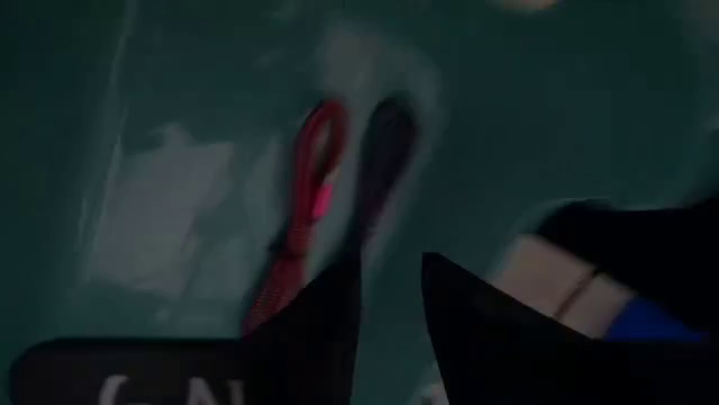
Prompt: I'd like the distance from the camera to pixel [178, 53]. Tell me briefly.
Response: The distance from the camera to pixel [178, 53] is 0.148 meters.

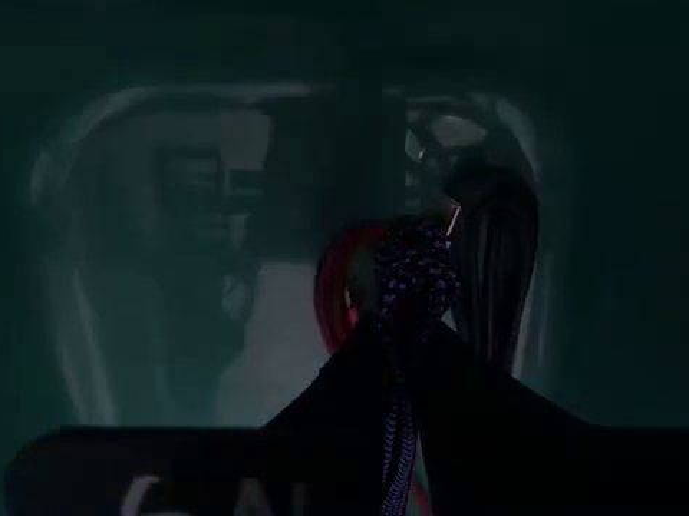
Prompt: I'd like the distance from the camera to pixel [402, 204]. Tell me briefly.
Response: The distance from the camera to pixel [402, 204] is 0.136 meters.

